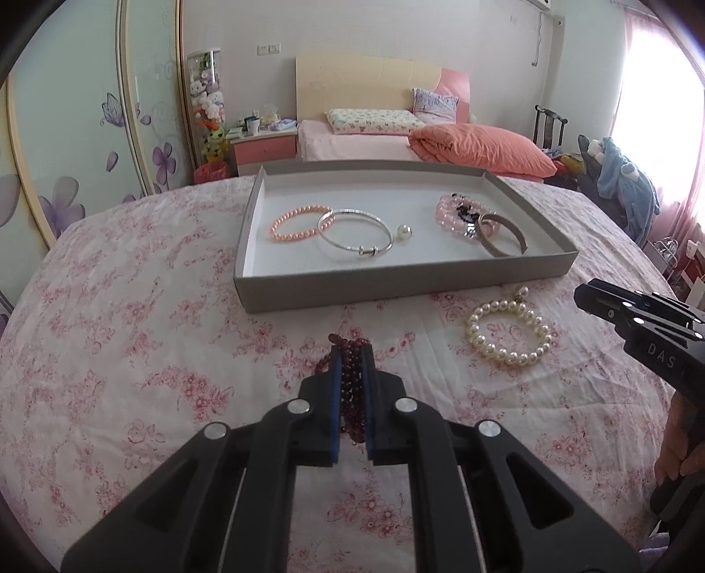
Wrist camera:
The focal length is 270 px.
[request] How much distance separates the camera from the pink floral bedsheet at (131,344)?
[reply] Depth: 155 mm.
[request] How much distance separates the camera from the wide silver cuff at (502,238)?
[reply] Depth: 271 mm.
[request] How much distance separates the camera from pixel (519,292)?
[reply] Depth: 204 mm.
